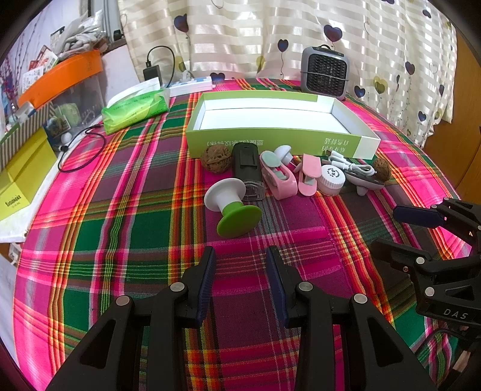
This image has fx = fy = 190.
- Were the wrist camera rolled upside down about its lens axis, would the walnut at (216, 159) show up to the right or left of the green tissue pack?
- left
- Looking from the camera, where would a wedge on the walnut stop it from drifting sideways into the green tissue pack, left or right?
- left
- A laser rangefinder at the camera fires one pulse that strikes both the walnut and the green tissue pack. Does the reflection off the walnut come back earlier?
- yes
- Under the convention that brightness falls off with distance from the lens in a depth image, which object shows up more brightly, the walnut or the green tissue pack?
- the walnut
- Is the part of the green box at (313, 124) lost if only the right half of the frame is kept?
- no
